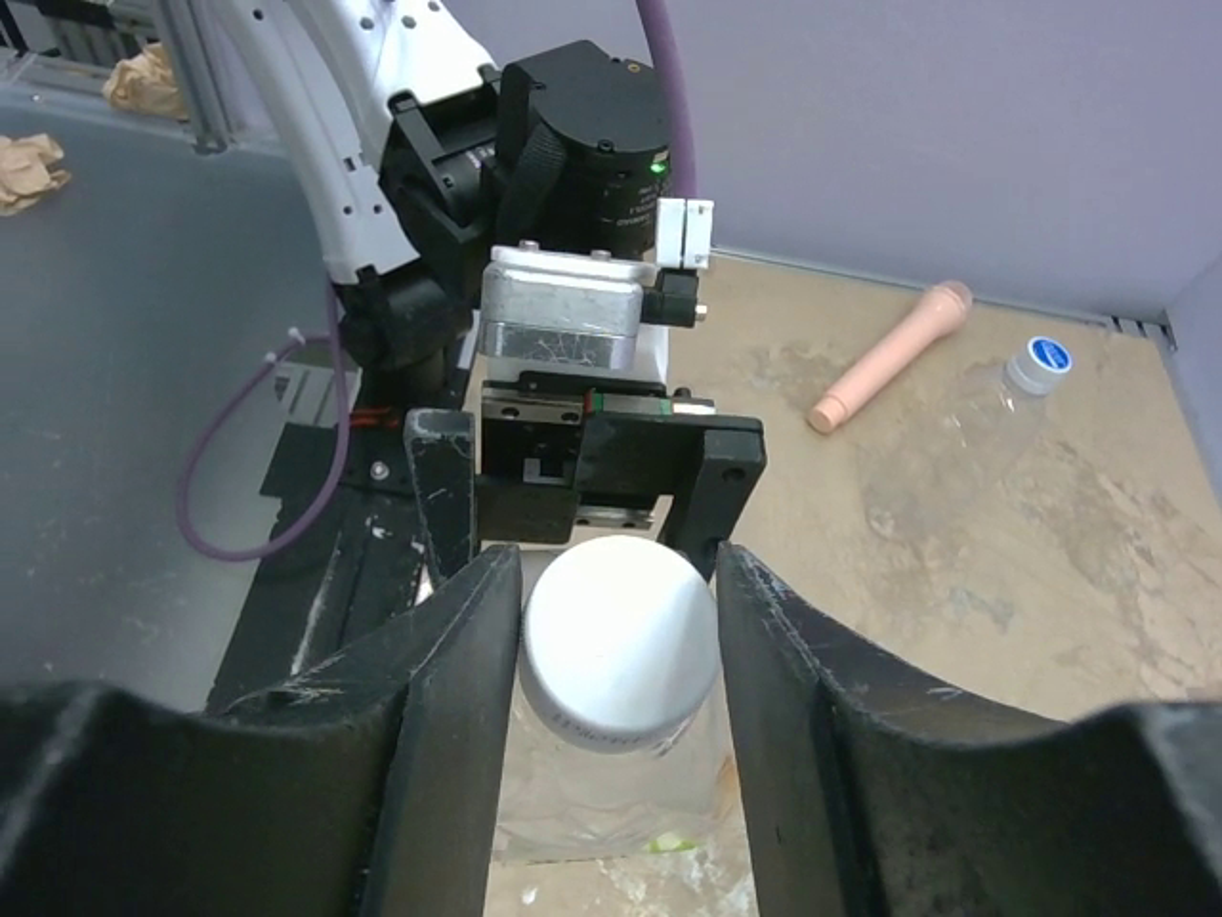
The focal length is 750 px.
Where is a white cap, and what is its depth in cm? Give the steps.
Location: (621, 660)
Opposite edges: (620, 535), (620, 751)
Span in pixels = 751 - 535 = 216 px
Actual span ≈ 4.0 cm
Depth = focal length × actual span / span in pixels = 750 × 4.0 / 216 = 13.9 cm
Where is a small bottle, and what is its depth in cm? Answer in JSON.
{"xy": [990, 411], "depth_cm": 50.1}
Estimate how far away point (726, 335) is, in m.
0.71
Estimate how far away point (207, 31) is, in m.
0.66
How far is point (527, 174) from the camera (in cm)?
26.0
